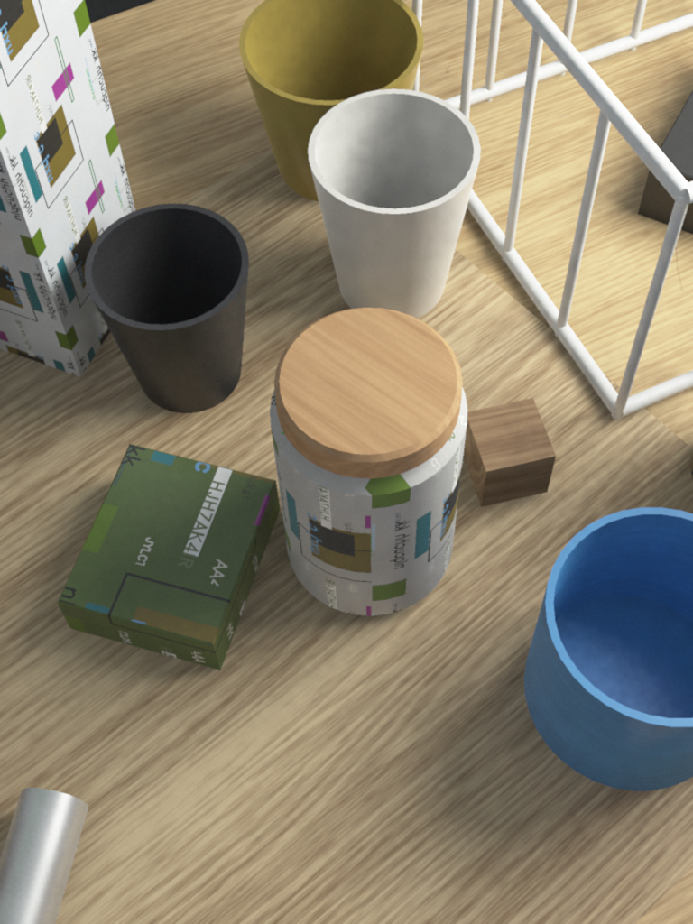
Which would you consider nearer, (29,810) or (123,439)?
(29,810)

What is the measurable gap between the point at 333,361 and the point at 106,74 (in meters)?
0.357

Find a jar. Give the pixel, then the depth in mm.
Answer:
(369, 457), 426 mm

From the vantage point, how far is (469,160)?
561 millimetres

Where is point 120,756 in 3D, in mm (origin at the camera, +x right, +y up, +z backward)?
(-93, -121, -506)

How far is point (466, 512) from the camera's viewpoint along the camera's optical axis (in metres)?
0.562

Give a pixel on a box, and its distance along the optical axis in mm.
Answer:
(171, 556), 522 mm

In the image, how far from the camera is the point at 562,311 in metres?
0.594

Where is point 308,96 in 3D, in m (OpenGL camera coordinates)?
(-0.021, 0.200, -0.675)

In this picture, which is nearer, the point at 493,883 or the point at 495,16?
the point at 493,883

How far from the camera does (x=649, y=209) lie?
645 mm

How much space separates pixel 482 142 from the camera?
26.91 inches

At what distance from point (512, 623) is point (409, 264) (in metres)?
0.171

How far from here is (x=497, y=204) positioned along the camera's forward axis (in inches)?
25.96

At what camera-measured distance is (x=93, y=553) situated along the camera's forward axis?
523mm

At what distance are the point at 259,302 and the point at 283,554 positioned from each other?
5.68 inches

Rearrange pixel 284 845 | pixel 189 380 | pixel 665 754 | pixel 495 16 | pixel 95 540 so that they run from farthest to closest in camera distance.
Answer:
pixel 495 16 → pixel 189 380 → pixel 95 540 → pixel 284 845 → pixel 665 754

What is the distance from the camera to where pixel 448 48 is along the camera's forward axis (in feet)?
2.374

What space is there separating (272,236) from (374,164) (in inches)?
2.98
